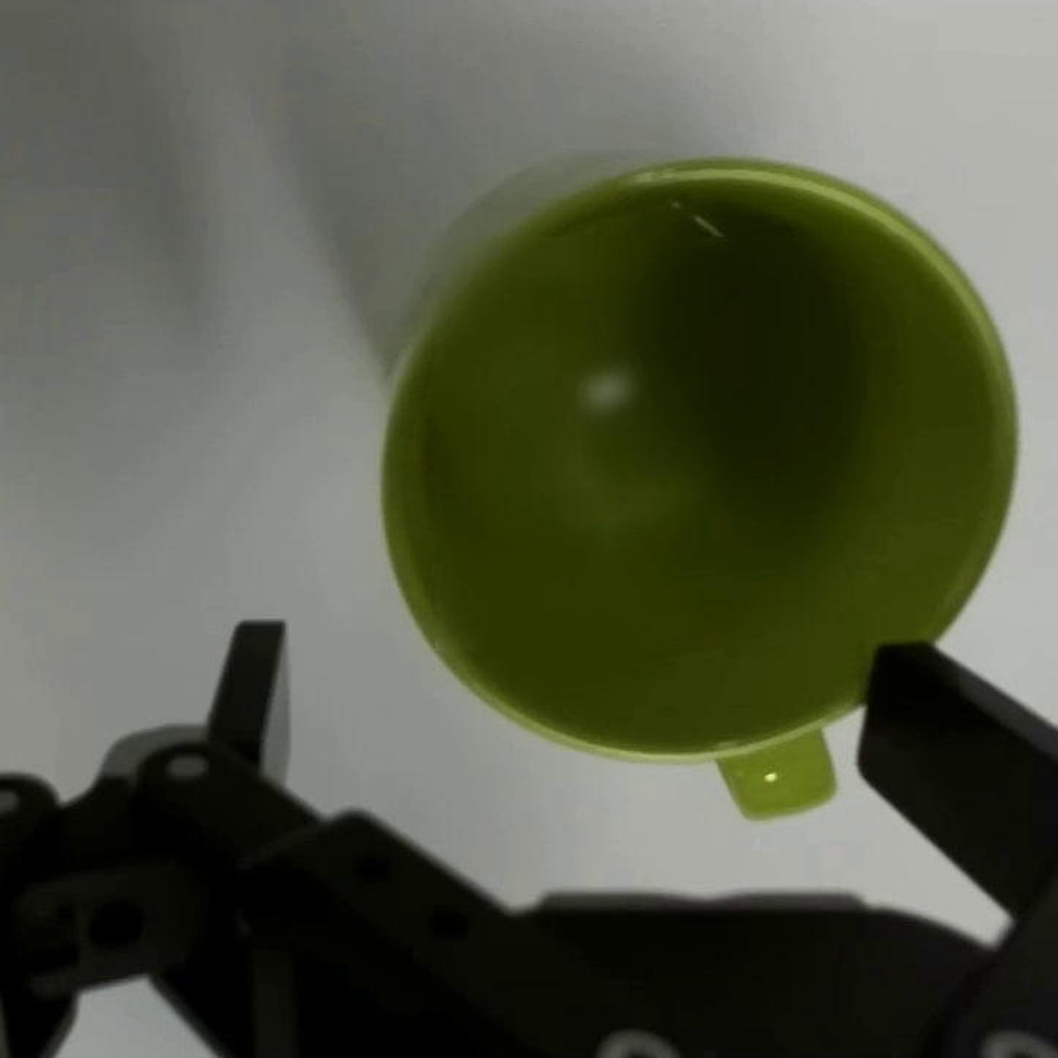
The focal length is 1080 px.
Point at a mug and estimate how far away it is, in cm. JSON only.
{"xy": [684, 469], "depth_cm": 23.9}
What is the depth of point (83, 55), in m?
0.21
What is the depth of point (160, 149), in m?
0.22
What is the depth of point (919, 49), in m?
0.21
